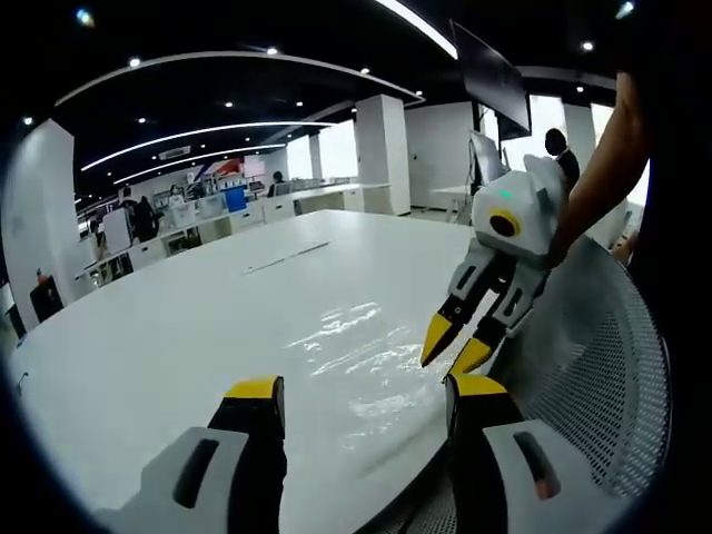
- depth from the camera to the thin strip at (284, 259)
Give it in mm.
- It's about 658 mm away.
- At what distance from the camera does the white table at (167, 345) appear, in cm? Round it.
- Close to 30 cm.
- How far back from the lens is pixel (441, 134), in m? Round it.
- 4.37 m from the camera.
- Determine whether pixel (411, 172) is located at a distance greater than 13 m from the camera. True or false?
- false
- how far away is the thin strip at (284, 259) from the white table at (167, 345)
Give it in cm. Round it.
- The distance is about 41 cm.
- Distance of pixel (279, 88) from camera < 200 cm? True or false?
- false
